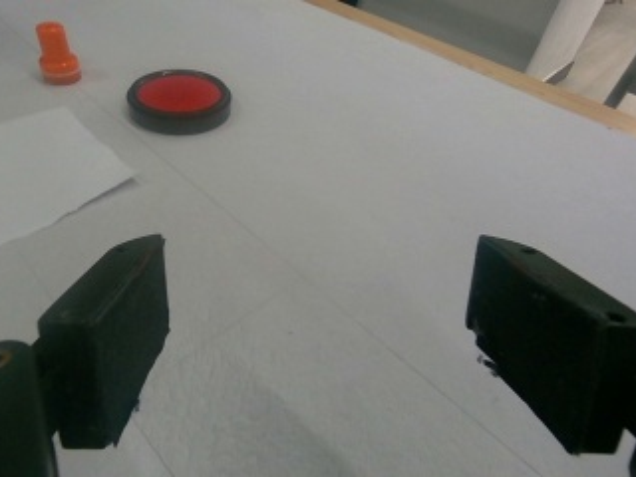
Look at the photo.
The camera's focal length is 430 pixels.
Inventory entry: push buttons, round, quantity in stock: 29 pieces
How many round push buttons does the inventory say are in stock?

The inventory lists 29 pieces in stock.

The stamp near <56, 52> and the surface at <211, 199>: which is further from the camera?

Of the two, the stamp near <56, 52> and the surface at <211, 199>, the farther is the stamp near <56, 52>.

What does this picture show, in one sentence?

It shows a pale tabletop seen between two black gripper fingers, with a red and black round button, a small orange object and a sheet of white paper on it.

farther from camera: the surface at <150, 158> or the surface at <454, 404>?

Given the surface at <150, 158> and the surface at <454, 404>, the farther one from the lens is the surface at <150, 158>.

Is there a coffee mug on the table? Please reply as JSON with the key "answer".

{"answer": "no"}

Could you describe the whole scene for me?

A pale tabletop with a wooden edge fills most of the view, seen between two dark gripper fingers. Toward the upper left are a round red button with a black rim, a small orange object and a piece of white paper. Part of the floor shows beyond the table at the upper right.

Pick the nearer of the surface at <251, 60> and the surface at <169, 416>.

Checking the surface at <251, 60> against the surface at <169, 416>, the one with less depth is the surface at <169, 416>.

